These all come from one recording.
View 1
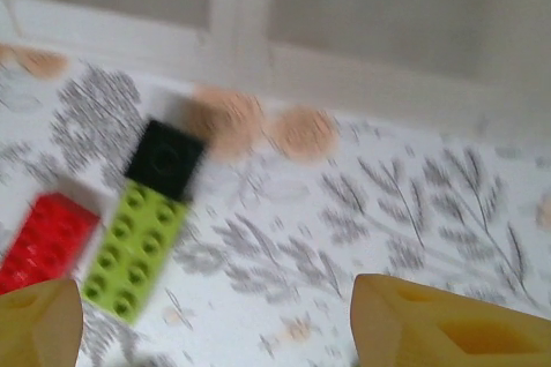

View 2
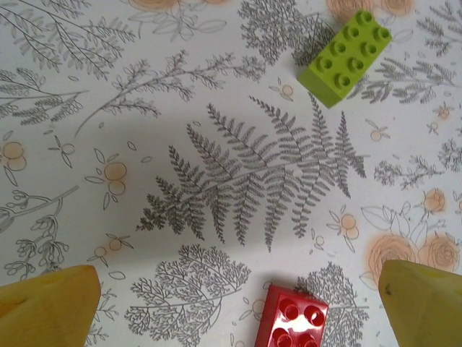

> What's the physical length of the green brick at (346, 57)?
Around 6.6 cm, longest side.
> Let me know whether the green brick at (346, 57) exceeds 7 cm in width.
no
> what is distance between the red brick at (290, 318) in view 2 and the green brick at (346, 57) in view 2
16.6 cm
